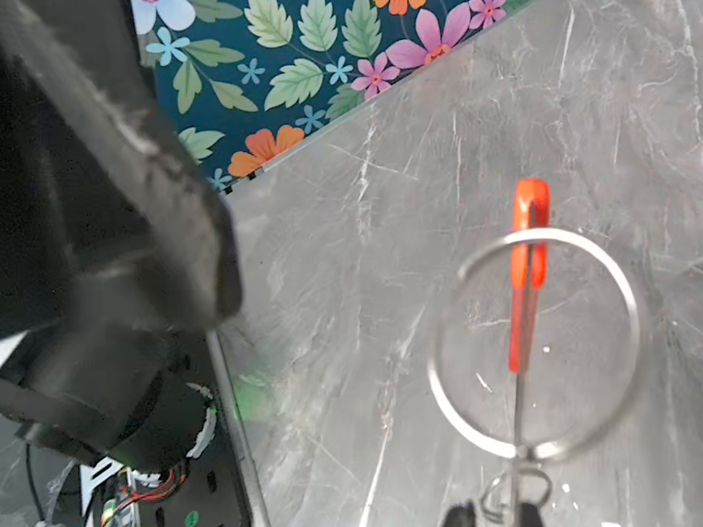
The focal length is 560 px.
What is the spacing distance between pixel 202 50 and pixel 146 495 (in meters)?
0.41

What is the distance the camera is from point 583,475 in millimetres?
340

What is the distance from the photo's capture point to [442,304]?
455 mm

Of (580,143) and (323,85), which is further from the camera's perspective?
(323,85)

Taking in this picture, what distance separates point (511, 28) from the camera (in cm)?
61.7

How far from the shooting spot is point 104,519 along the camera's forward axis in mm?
476

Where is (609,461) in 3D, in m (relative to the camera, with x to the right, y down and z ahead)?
(0.164, 0.118, 0.336)

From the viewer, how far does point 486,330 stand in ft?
1.39

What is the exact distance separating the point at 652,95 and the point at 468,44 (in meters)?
0.23

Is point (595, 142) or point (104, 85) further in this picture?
point (595, 142)

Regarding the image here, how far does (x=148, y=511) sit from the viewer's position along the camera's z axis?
1.517ft

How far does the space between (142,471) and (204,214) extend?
436 mm

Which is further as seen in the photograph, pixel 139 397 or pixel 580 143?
pixel 580 143

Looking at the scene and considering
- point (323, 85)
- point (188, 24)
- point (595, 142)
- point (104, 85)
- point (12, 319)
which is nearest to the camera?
point (104, 85)

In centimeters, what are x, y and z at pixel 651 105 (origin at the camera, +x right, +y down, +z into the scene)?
(28.2, -13.9, 47.0)

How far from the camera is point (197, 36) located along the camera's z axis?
24.80 inches

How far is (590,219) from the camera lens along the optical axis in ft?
1.42

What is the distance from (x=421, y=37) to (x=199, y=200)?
0.69 m

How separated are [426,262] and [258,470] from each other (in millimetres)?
194

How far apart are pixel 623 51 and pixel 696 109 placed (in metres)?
0.11

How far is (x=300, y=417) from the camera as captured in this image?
0.46 m

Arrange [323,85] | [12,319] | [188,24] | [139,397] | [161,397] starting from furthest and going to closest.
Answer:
[323,85] > [188,24] > [161,397] > [139,397] > [12,319]

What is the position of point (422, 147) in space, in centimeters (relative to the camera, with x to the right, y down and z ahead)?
(7.8, -11.3, 56.8)
